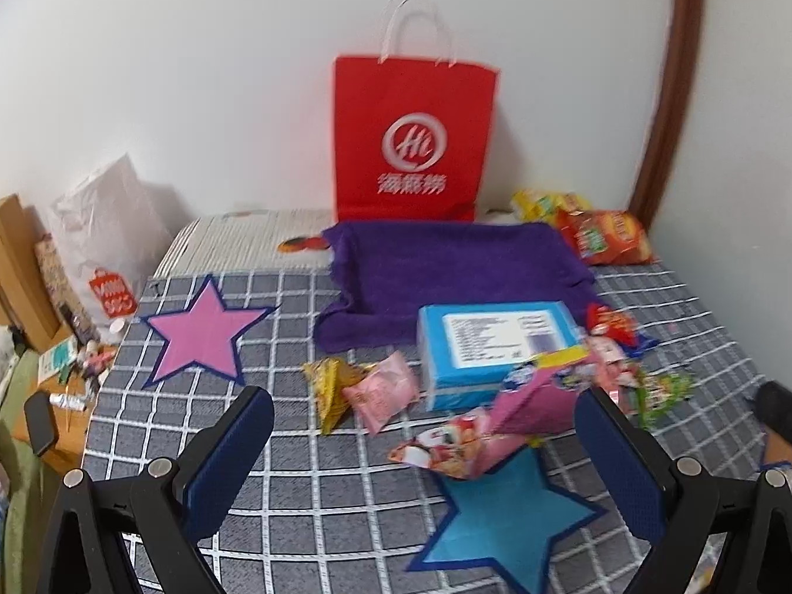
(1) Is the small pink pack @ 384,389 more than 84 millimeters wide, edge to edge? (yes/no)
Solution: no
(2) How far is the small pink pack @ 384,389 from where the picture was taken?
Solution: 30.8 centimeters
